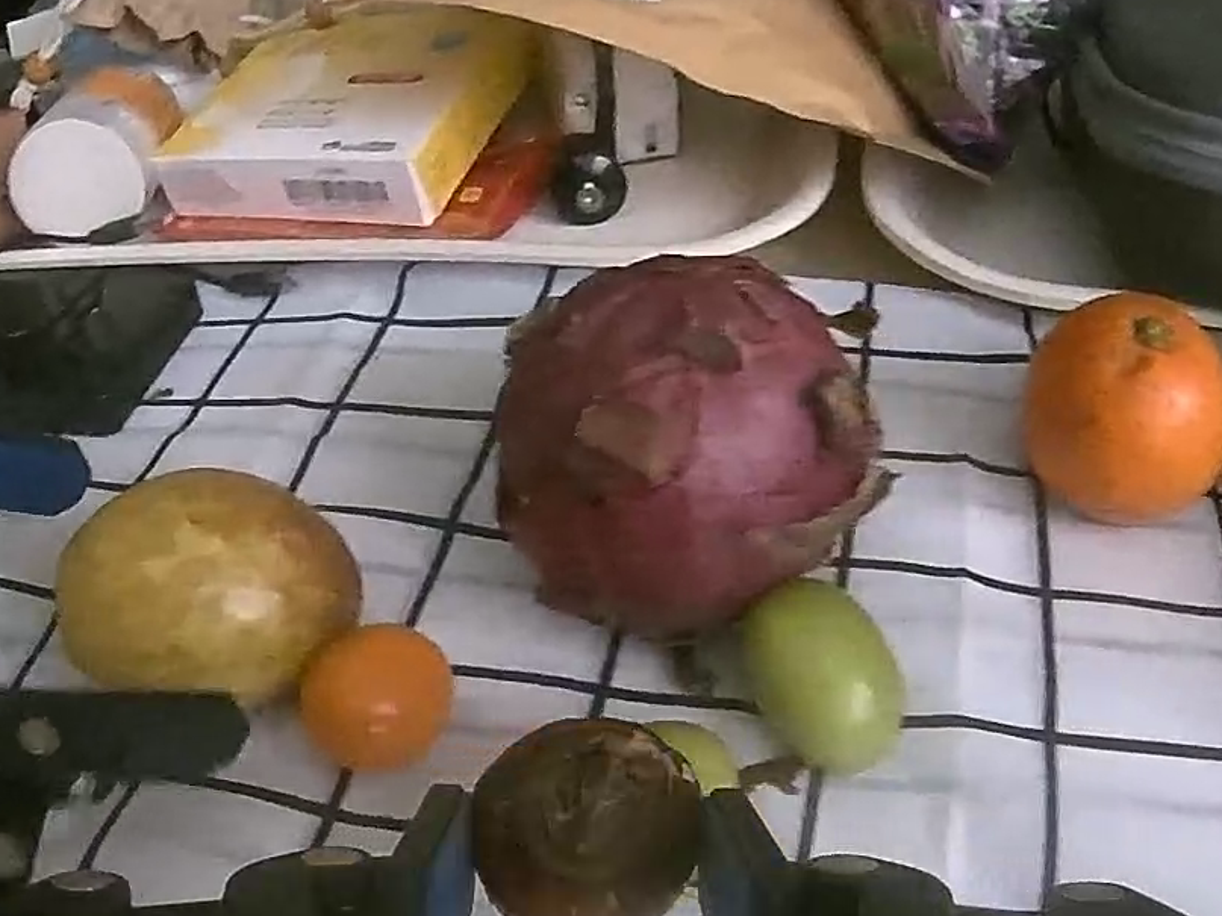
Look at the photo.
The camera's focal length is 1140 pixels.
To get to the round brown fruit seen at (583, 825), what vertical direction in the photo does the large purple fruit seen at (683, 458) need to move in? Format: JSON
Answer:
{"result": "down"}
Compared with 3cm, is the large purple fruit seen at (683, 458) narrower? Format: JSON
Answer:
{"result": false}
